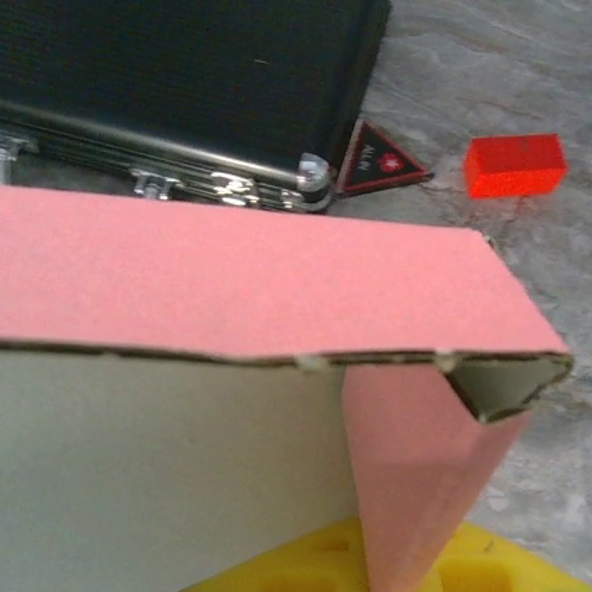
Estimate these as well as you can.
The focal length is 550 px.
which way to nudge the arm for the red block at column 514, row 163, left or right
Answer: right
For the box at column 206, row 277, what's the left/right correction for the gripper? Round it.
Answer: 2 cm left
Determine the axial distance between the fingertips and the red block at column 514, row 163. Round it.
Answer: about 30 cm
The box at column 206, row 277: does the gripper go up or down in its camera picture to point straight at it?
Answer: up
